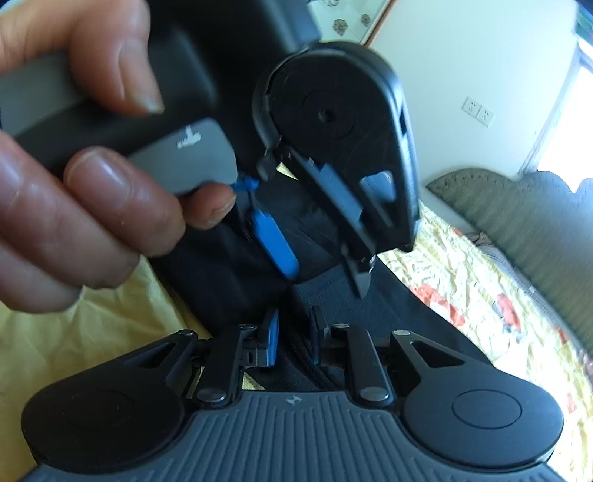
Input: In this picture, how far from the camera is pixel column 472, row 266?
[1] 19.8 inches [2] 40.0 inches
Output: [1]
Input: Depth of the pants near column 230, row 274 from the viewer?
[1] 6.6 inches [2] 3.4 inches [3] 13.1 inches [4] 25.7 inches
Output: [1]
Input: closer one? pixel column 221, row 284 / pixel column 492, row 50
[1] pixel column 221, row 284 [2] pixel column 492, row 50
Output: [1]
